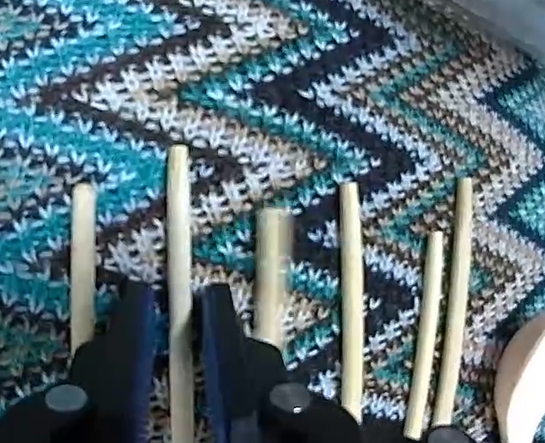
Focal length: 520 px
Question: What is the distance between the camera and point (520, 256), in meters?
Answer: 0.181 meters

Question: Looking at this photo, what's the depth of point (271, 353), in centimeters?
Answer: 10.1 centimeters

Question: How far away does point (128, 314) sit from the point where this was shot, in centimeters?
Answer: 10.4 centimeters

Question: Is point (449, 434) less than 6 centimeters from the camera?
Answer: nope

